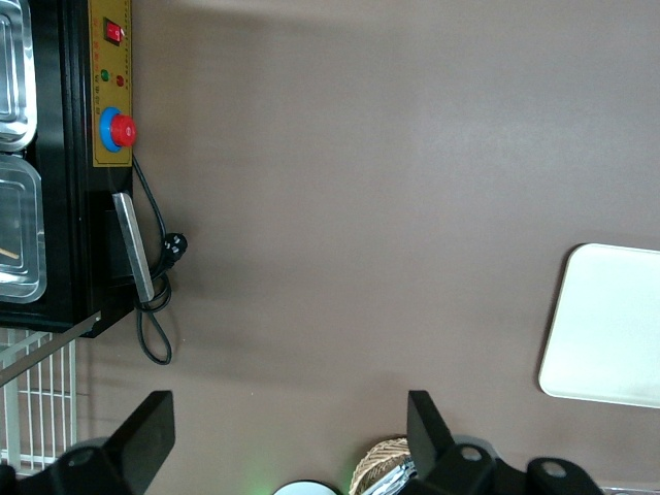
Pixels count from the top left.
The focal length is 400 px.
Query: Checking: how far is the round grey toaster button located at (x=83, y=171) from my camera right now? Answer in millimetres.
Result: can't see any round grey toaster button
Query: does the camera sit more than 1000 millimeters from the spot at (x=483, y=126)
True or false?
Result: false
